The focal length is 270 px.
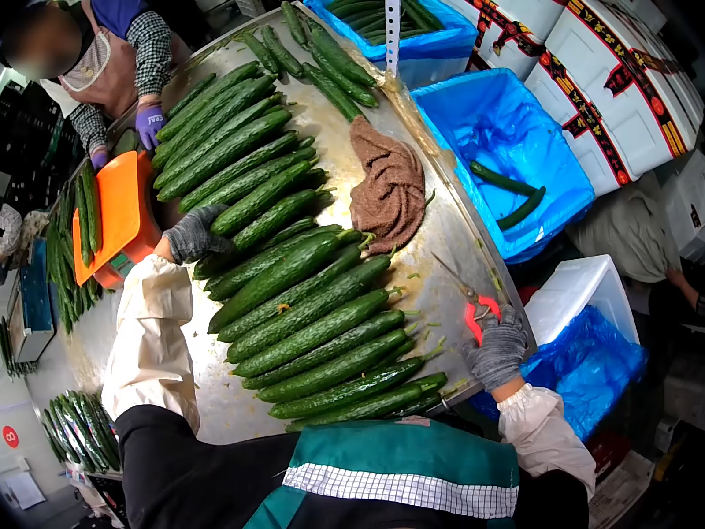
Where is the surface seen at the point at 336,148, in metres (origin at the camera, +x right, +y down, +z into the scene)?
(-0.028, -0.215, 0.470)

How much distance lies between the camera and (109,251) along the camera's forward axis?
0.382 meters

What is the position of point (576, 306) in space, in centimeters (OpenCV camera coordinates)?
(47.5, 8.7, 42.3)

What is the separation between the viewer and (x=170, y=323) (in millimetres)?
304

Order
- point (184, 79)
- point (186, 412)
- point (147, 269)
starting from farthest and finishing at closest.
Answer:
1. point (184, 79)
2. point (147, 269)
3. point (186, 412)

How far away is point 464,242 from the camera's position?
44.0cm

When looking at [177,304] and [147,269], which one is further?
[177,304]

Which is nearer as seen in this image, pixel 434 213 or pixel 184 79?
pixel 434 213

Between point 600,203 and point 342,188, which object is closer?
point 342,188

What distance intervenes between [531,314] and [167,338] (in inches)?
28.98

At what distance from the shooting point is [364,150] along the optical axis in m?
0.436

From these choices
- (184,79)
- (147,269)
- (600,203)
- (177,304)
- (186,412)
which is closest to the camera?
(186,412)

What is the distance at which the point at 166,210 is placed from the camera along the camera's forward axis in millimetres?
483

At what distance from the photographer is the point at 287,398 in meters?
0.382

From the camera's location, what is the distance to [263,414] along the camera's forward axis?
0.443 meters

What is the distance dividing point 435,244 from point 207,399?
0.544m

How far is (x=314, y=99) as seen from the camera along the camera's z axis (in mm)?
483

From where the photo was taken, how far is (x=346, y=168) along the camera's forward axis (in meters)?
0.467

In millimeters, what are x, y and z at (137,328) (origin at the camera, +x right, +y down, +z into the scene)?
(-268, 80, 252)

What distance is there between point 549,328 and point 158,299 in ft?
2.246

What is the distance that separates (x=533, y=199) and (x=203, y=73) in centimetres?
100.5

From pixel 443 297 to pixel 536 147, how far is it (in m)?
0.526

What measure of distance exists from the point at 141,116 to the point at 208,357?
1.900 feet
